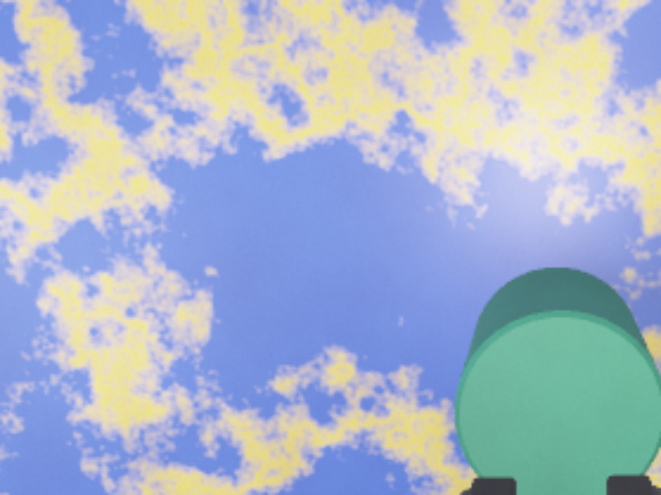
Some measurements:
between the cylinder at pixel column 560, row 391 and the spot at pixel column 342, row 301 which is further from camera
spot at pixel column 342, row 301

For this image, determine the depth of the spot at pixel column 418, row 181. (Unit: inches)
11.2

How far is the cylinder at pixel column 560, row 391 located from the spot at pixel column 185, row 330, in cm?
13.2

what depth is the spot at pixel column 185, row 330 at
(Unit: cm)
30.6

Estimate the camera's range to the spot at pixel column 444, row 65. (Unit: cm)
27.7

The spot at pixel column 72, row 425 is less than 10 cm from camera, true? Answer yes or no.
no

